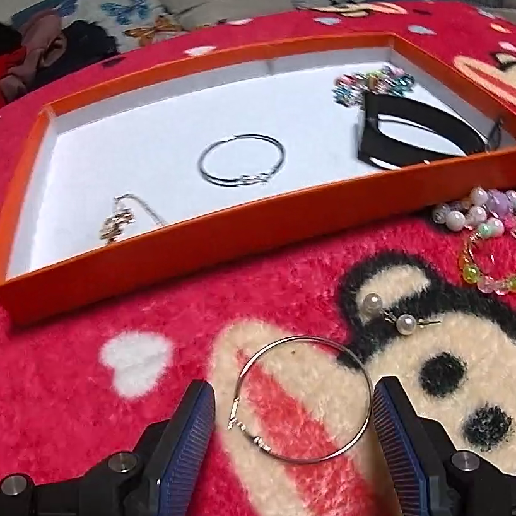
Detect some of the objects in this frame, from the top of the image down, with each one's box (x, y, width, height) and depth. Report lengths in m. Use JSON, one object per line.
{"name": "multicolored beaded jewelry", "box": [334, 64, 81, 43], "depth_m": 0.256}
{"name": "black bangle", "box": [358, 91, 144, 76], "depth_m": 0.200}
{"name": "gold chain jewelry", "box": [99, 194, 67, 51], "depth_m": 0.185}
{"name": "pearl earring", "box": [360, 292, 81, 44], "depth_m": 0.151}

